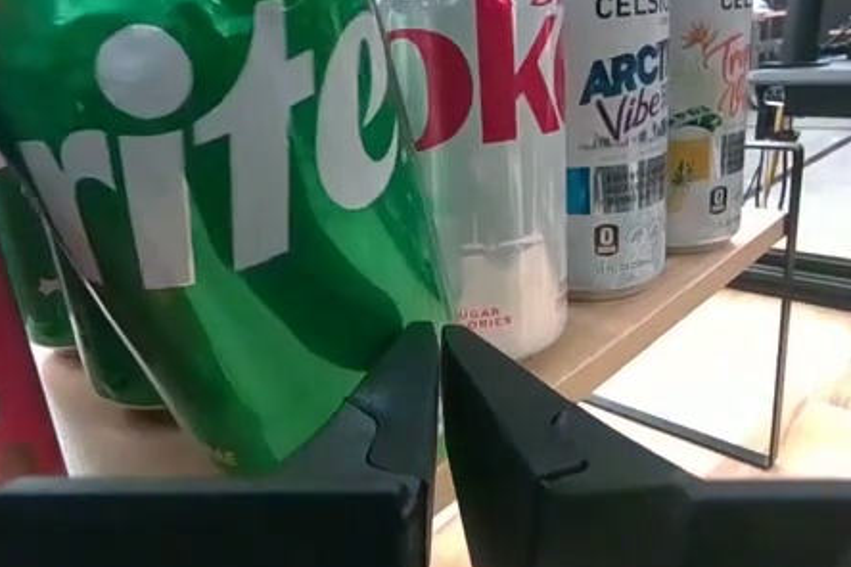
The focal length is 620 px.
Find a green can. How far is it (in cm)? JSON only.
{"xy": [173, 71], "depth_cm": 9.3}
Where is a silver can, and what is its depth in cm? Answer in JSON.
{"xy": [472, 8], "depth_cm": 14.8}
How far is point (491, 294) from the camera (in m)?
0.17
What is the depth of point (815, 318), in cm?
48.9
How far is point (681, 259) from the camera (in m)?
0.25
